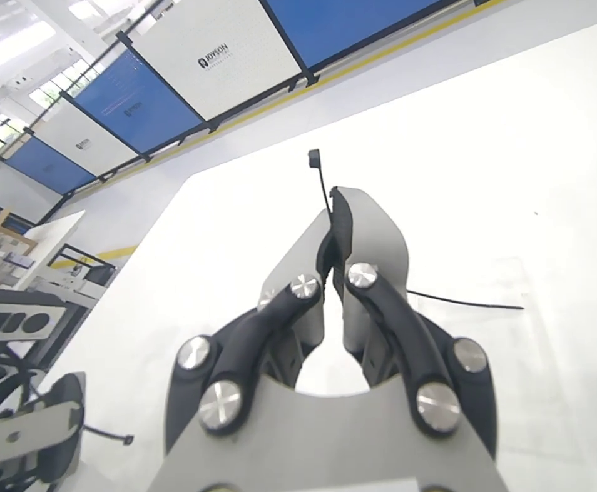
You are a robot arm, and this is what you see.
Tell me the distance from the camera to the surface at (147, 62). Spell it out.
two hundred sixty-nine centimetres
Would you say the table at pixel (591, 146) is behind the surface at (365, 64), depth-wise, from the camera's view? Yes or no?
no
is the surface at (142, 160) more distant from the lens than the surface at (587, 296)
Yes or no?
yes
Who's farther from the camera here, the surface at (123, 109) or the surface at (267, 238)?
the surface at (123, 109)
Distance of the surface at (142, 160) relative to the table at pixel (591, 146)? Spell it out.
four hundred forty-seven centimetres
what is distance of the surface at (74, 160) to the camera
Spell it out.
four hundred twenty-four centimetres
